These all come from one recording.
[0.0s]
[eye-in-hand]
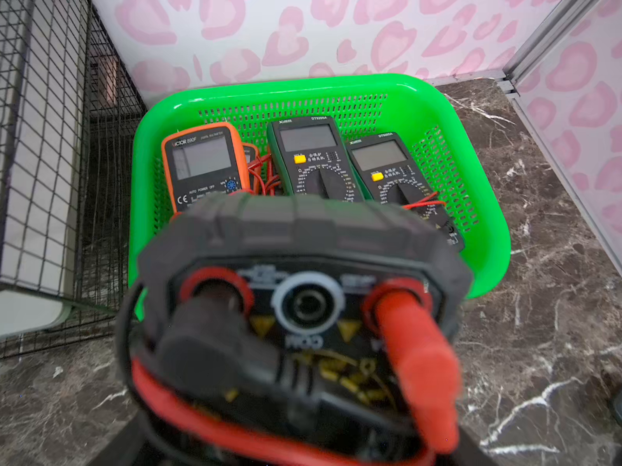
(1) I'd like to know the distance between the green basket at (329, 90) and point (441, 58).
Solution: Approximately 273 millimeters.
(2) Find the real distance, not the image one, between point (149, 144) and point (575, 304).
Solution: They're about 572 millimeters apart.
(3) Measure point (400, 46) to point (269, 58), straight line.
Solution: About 208 millimeters apart.
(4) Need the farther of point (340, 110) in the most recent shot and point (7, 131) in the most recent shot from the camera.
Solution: Point (340, 110) in the most recent shot is further away.
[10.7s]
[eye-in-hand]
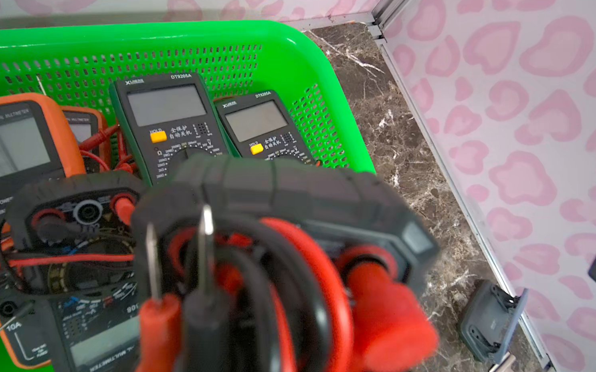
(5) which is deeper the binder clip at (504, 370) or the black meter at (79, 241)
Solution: The farther one is the binder clip.
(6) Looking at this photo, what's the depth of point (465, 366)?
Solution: Somewhere near 407 millimeters.
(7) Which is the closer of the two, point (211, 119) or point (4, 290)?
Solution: That would be point (4, 290).
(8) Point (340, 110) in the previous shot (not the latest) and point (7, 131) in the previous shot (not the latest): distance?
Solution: Around 315 millimeters.
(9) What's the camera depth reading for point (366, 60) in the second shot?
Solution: Somewhere near 493 millimeters.
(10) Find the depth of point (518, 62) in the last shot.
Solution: 466 millimeters.
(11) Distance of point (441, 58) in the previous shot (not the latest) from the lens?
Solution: Somewhere near 466 millimeters.
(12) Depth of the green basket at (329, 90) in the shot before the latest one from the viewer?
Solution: 322 millimeters, roughly.
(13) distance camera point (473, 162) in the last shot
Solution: Point (473, 162) in the last shot sits about 557 millimeters away.
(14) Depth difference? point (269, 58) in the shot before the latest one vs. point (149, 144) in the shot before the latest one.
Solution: My estimate is 100 millimeters.
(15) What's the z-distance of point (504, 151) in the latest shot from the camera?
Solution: Roughly 517 millimeters from the viewpoint.
